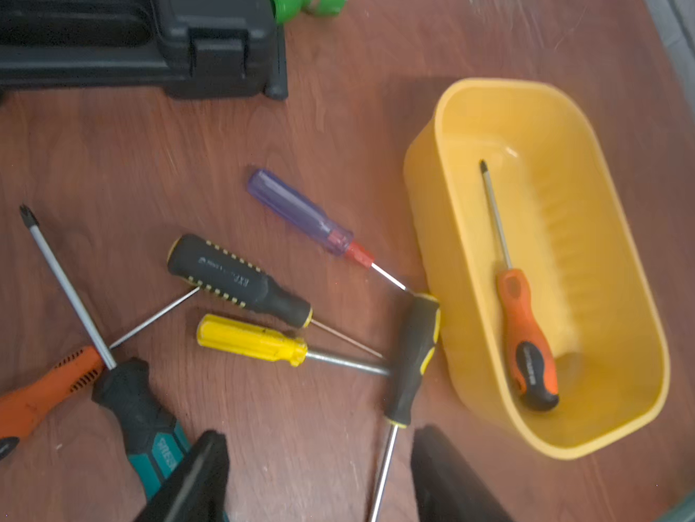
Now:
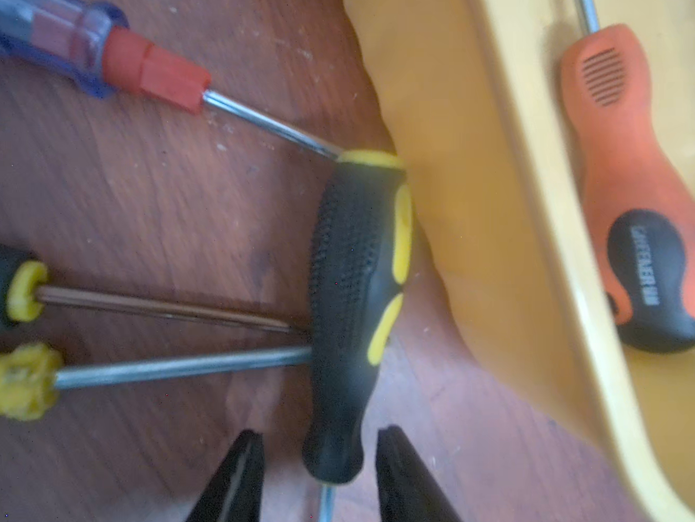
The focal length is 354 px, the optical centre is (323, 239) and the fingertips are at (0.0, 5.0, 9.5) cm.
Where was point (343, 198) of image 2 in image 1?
[416, 309]
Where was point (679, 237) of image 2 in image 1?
[541, 355]
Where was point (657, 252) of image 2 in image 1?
[534, 360]
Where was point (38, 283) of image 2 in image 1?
[311, 315]
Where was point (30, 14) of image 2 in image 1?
[329, 230]
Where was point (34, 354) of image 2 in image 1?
[301, 341]
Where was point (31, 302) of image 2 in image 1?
[308, 321]
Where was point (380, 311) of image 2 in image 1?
[426, 352]
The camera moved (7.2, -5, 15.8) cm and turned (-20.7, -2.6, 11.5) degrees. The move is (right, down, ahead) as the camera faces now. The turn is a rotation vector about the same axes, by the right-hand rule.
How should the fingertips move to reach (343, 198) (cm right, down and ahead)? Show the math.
Match in image 1: (416, 309)
Lens distortion: small
Corrected for the turn = (416, 309) rotated by (20.7, 2.6, -11.5) degrees = (433, 158)
Disparity in x = 433 − 343 = 90 px
Pixels from centre = 433 − 323 = 110 px
Depth = (focal length × move right − pixels from centre × move ahead) / disparity = (354 × 7.2 − 110 × 15.8) / 90 = (2548.8 − 1738) / 90 = 810.8 / 90 = 9.0 cm
Right of the camera = (x − centre x) × depth / focal length = (343 − 323) × 9.0 / 354 = 0.5 cm
Down from the camera = (y − centre y) × depth / focal length = (198 − 239) × 9.0 / 354 = -1.0 cm
Offset = (right, down, depth) − fingertips = (0.5, -1.0, 9.0) − (0.0, 5.0, 9.5) = (0.5, -6.0, -0.5) cm
Between the fingers? no
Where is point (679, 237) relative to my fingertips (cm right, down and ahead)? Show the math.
Match in image 1: (541, 355)
Lens distortion: small
Corrected for the turn = (541, 355) rotated by (20.7, 2.6, -11.5) degrees = (563, 179)
Disparity in x = 563 − 679 = -116 px
Pixels from centre = 563 − 323 = 240 px
Depth = (focal length × move right − pixels from centre × move ahead) / disparity = (354 × 7.2 − 240 × 15.8) / (-116) = (2548.8 − 3792) / (-116) = -1243.2 / (-116) = 10.7 cm
Right of the camera = (x − centre x) × depth / focal length = (679 − 323) × 10.7 / 354 = 10.8 cm
Down from the camera = (y − centre y) × depth / focal length = (237 − 239) × 10.7 / 354 = -0.1 cm
Offset = (right, down, depth) − fingertips = (10.8, -0.1, 10.7) − (0.0, 5.0, 9.5) = (10.8, -5.1, 1.2) cm
Between the fingers? no
